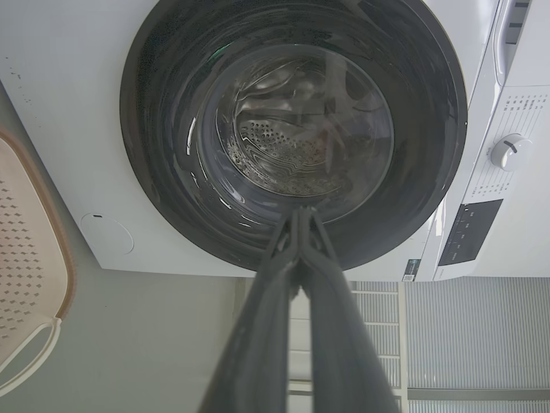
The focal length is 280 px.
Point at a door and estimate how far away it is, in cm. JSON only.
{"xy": [169, 144], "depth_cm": 42.5}
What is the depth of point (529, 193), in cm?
52.5
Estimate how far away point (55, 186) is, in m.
0.527
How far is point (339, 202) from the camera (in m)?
0.513
